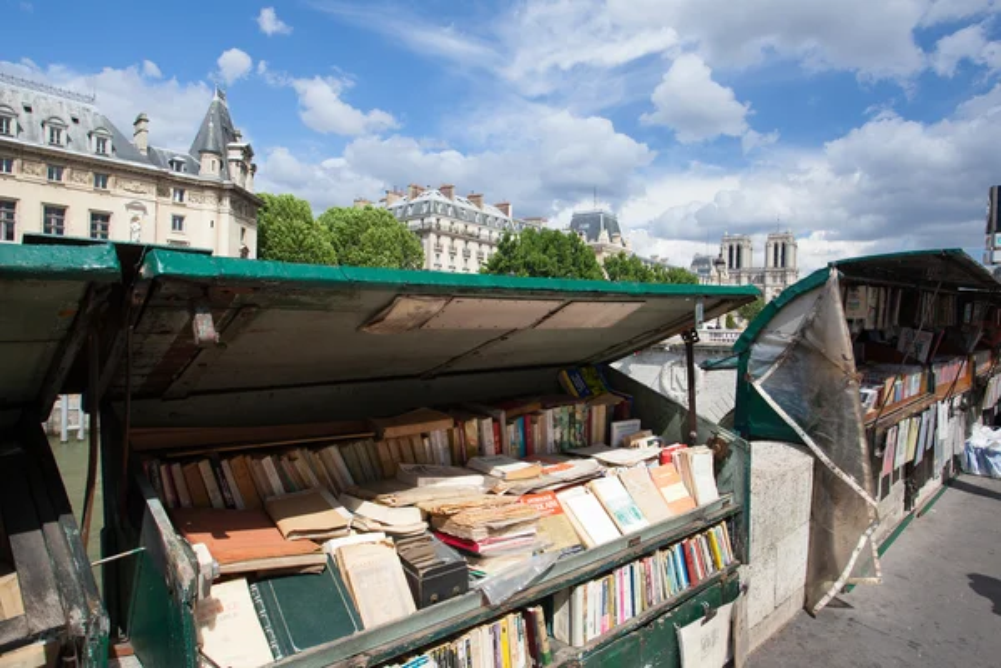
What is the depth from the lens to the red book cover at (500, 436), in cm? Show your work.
Opposite edges: (499, 419), (500, 453)
Physical size parallel to the image plane ≈ 22.5 cm
Size in pixels = √((500 - 499)² + (453 - 419)²) = 34 px
Focal length ≈ 630 px
Depth = focal length · physical size / size in pixels = 630 · 22.5 / 34 = 416.9 cm
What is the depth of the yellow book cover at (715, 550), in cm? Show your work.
Opposite edges: (710, 530), (719, 568)
Physical size parallel to the image plane ≈ 26.8 cm
Size in pixels = √((719 - 710)² + (568 - 530)²) = 39 px
Depth = focal length · physical size / size in pixels = 630 · 26.8 / 39 = 432.9 cm
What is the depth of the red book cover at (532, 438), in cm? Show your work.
Opposite edges: (531, 415), (531, 456)
Physical size parallel to the image plane ≈ 27.9 cm
Size in pixels = 456 - 415 = 41 px
Depth = focal length · physical size / size in pixels = 630 · 27.9 / 41 = 428.7 cm
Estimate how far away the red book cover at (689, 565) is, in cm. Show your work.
Opposite edges: (686, 539), (695, 585)
Physical size parallel to the image plane ≈ 30.0 cm
Size in pixels = √((695 - 686)² + (585 - 539)²) = 47 px
Depth = focal length · physical size / size in pixels = 630 · 30.0 / 47 = 402.1 cm
